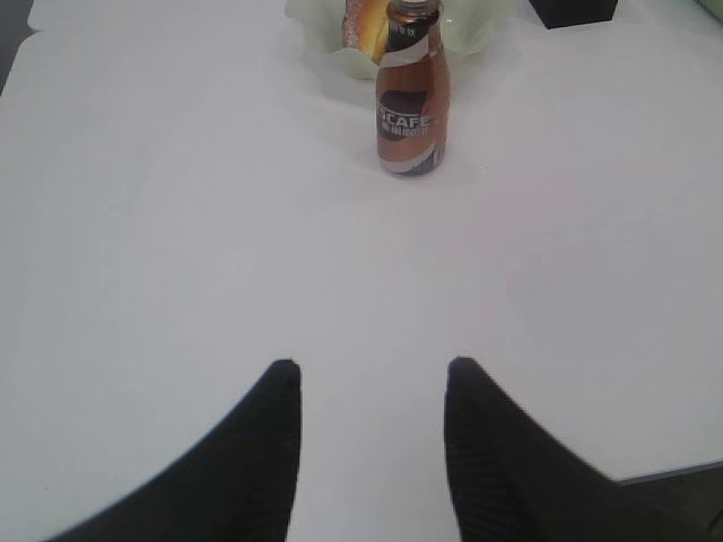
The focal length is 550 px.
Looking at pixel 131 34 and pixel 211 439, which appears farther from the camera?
pixel 131 34

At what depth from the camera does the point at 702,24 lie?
0.58m

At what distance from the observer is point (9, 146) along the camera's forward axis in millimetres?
522

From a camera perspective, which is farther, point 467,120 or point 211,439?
point 467,120

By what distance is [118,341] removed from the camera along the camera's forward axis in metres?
0.39

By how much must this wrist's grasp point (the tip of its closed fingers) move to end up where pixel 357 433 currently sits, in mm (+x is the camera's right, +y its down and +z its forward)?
(-5, 80, 225)

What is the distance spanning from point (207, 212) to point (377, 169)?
5.83 inches

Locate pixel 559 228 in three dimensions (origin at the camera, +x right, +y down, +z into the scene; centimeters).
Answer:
(15.3, -1.9, 43.2)

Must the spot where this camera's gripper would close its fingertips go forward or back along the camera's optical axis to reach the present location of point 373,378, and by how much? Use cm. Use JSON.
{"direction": "forward", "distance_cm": 24.6}

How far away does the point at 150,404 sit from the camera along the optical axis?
36.3 cm

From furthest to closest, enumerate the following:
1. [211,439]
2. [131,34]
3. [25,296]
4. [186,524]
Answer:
1. [131,34]
2. [25,296]
3. [211,439]
4. [186,524]

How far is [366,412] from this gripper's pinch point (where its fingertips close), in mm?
243

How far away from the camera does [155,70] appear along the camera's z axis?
580mm

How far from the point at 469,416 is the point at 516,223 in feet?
1.18

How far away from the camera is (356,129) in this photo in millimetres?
511

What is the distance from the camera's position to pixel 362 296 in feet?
1.33

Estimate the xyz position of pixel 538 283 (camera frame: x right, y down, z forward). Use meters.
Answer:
(0.127, 0.022, 0.402)

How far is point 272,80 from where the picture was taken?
22.03 inches

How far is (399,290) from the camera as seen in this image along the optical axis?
1.330 ft

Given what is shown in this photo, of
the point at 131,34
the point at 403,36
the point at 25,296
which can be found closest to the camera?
the point at 403,36

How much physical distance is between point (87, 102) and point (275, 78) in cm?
18.6

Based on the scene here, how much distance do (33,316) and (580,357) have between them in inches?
15.18

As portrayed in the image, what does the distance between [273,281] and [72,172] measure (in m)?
0.23

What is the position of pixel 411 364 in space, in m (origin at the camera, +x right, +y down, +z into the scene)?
(0.033, 0.074, 0.371)

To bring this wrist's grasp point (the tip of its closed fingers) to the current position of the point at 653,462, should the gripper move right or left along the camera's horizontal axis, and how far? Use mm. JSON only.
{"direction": "right", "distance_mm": 168}

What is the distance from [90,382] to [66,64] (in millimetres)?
384
